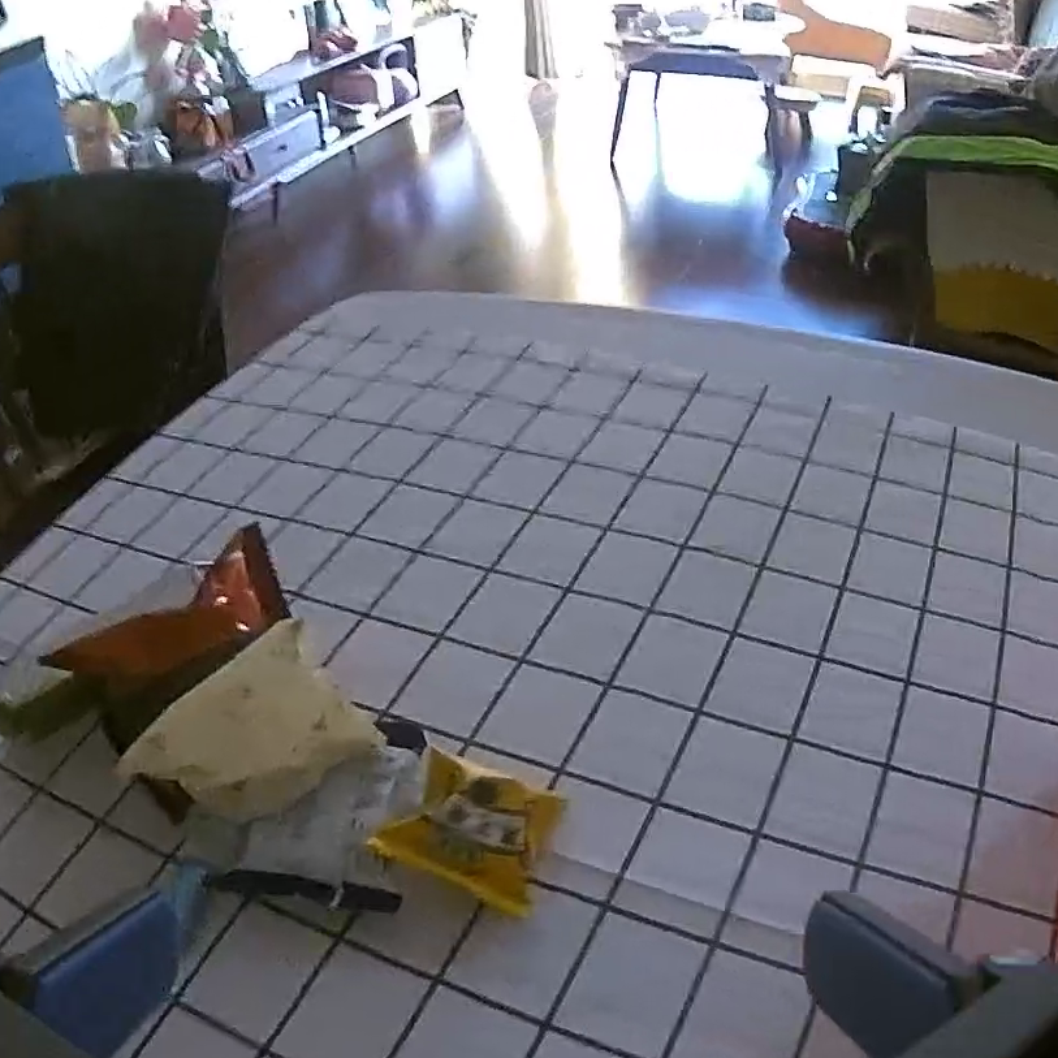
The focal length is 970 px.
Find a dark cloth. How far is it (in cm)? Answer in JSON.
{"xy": [115, 311], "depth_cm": 107.1}
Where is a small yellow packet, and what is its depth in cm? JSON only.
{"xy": [476, 829], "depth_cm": 31.4}
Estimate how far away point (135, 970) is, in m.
0.104
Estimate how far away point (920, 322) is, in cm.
179.7
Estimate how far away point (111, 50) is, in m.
2.345
